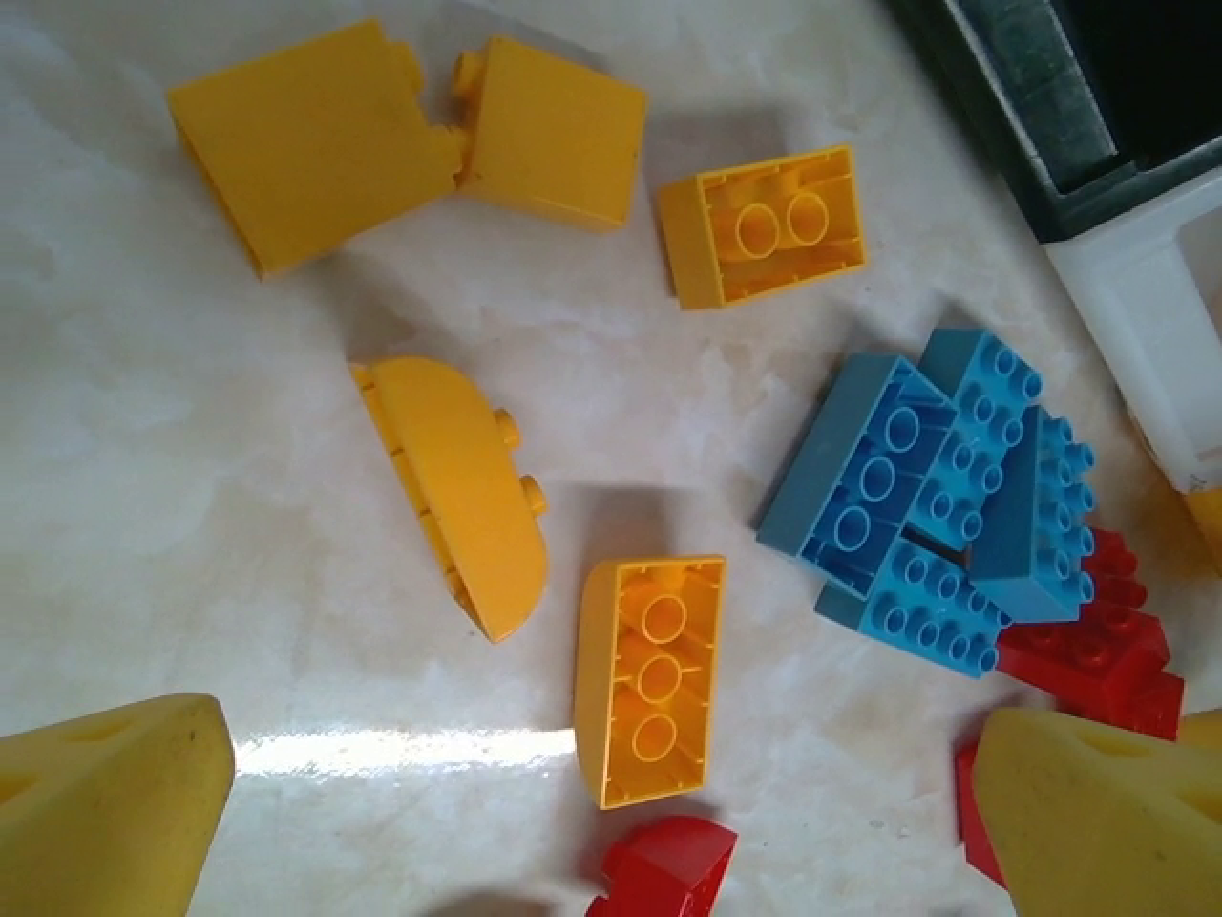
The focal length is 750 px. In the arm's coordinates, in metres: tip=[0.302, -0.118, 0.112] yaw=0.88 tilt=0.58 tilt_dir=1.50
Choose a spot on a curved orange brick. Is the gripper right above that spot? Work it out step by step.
Curved orange brick: at (461, 495)
Where the gripper would land: (412, 559)
Gap right in the picture: about 0.003 m
Gap up in the picture: about 0.020 m
Picture right, in the arm's axes = (cos(yaw), sin(yaw)) = (cos(0.88), sin(0.88)) = (0.637, 0.771)
Picture up, in the arm's axes = (-sin(yaw), cos(yaw)) = (-0.771, 0.637)
Move = gap right * picture right + gap up * picture up = 0.003 * (0.637, 0.771) + 0.020 * (-0.771, 0.637) = (-0.014, 0.015) m
Target = tip + move = (0.302, -0.118) + (-0.014, 0.015) = (0.288, -0.103) m
Length of the move = sqrt((-0.014)^2 + 0.015^2) = 0.021 m
Lined up (within 0.02 m)? 0.021 >= 0.02, so no
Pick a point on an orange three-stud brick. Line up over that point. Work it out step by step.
Orange three-stud brick: at (652, 679)
Where the gripper would land: (412, 559)
Gap right in the picture: about 0.057 m
Gap up in the picture: about -0.035 m
Picture right, in the arm's axes = (cos(yaw), sin(yaw)) = (cos(0.88), sin(0.88)) = (0.637, 0.771)
Picture up, in the arm's axes = (-sin(yaw), cos(yaw)) = (-0.771, 0.637)
Move = gap right * picture right + gap up * picture up = 0.057 * (0.637, 0.771) + (-0.035) * (-0.771, 0.637) = (0.063, 0.022) m
Target = tip + move = (0.302, -0.118) + (0.063, 0.022) = (0.365, -0.096) m
Length of the move = sqrt(0.063^2 + 0.022^2) = 0.067 m
Lined up before moving (within 0.02 m)? 0.067 >= 0.02, so no
